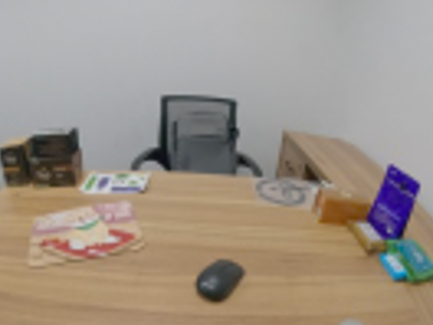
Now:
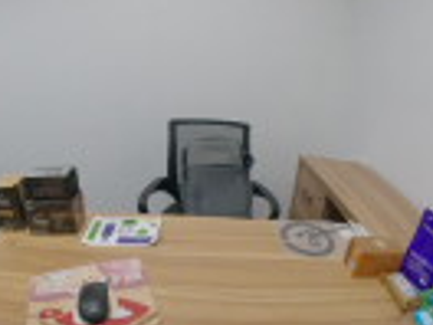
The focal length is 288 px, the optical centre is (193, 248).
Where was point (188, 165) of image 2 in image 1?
[178, 136]
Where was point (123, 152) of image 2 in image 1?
[117, 127]
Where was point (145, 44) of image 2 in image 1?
[141, 27]
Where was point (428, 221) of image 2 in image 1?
[391, 176]
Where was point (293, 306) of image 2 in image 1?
[262, 240]
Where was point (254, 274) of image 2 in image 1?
[229, 214]
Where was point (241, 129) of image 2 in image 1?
[228, 105]
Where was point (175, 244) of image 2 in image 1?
[161, 192]
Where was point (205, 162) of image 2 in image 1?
[193, 133]
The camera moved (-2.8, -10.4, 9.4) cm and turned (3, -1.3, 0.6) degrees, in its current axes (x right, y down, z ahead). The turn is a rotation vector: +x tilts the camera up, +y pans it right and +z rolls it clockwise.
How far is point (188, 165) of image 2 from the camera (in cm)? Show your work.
Match in image 1: (178, 136)
Lens distortion: too large to triangulate
Depth: about 131.1 cm
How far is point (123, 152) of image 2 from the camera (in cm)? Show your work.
Match in image 1: (117, 127)
Lens distortion: too large to triangulate
Depth: about 180.4 cm
